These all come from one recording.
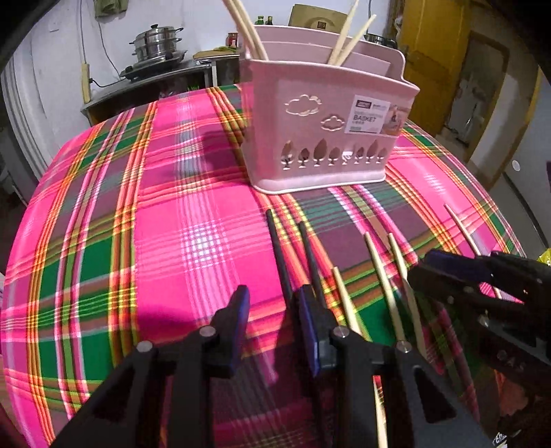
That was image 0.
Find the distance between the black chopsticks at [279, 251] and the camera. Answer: 145 mm.
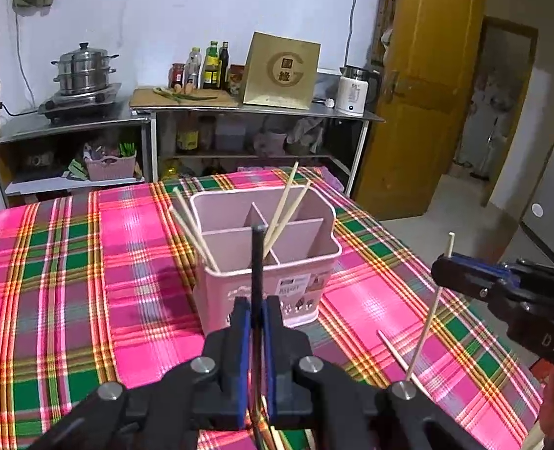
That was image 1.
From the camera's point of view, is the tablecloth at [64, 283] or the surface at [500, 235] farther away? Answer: The surface at [500, 235].
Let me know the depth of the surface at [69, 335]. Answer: 273 mm.
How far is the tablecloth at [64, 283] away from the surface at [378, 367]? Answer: 425 mm.
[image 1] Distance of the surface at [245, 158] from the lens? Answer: 1603 mm.
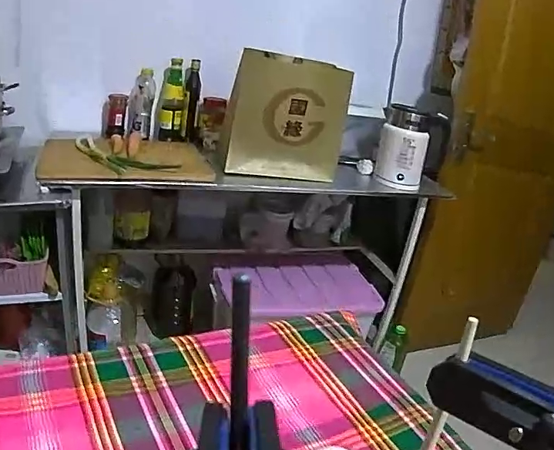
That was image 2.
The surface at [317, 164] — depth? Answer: 1253 mm.
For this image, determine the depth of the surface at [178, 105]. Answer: 1437 mm.
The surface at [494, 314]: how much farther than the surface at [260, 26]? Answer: 525 mm.
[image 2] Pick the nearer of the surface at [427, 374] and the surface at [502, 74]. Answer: The surface at [502, 74].
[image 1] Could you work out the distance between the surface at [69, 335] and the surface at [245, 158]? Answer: 1419 mm.
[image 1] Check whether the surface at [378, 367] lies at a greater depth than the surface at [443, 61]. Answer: No.
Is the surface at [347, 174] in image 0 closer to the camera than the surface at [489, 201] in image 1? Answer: Yes.
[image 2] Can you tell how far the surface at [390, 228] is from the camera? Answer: 1648 mm.
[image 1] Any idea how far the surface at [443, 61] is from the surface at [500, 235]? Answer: 1696 mm.
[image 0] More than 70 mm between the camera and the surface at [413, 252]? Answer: Yes.
